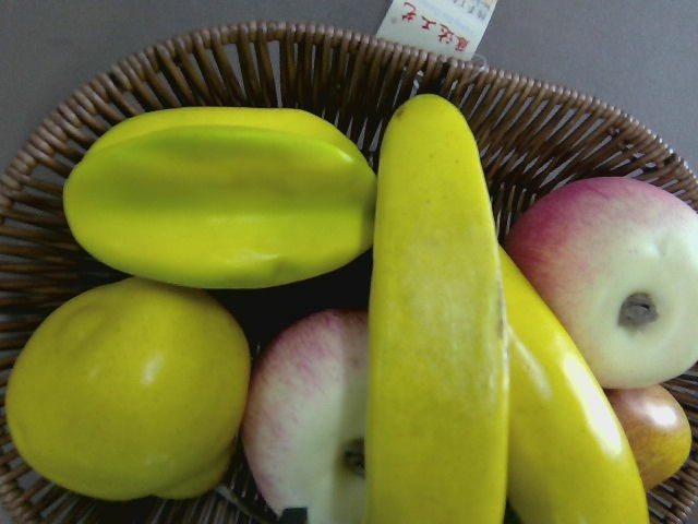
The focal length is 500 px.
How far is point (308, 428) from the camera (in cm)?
15.5
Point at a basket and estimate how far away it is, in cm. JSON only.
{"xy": [546, 135], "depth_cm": 21.2}
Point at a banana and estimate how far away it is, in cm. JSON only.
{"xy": [437, 419], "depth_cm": 12.7}
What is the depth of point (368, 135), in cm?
21.2
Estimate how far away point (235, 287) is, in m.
0.159
